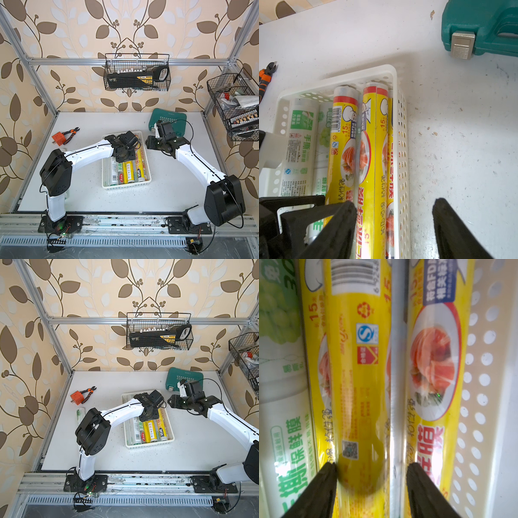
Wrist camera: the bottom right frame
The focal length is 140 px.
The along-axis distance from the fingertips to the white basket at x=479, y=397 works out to 4.0 cm.
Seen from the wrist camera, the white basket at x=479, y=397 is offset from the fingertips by 8.8 cm to the right.
